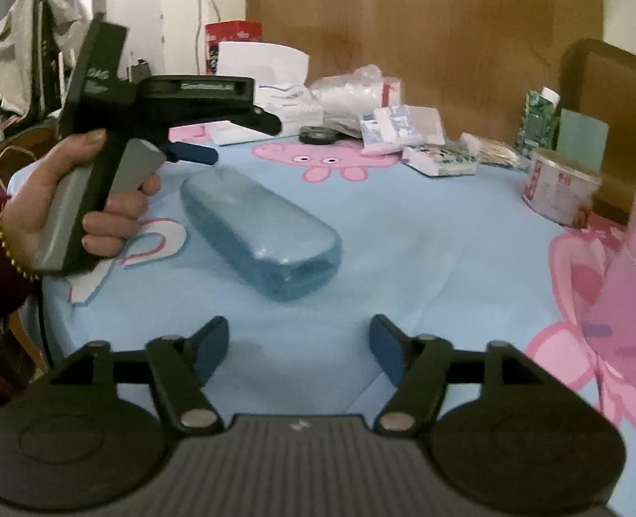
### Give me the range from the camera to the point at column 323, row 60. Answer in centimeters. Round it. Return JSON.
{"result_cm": 59}

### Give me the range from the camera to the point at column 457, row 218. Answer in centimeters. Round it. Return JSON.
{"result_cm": 25}

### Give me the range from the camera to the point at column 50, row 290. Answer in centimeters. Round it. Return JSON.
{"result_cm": 17}

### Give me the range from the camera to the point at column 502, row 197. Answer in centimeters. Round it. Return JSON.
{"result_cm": 29}

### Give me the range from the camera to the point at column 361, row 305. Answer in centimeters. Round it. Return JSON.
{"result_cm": 18}

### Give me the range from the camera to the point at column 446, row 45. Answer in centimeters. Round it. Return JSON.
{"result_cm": 44}

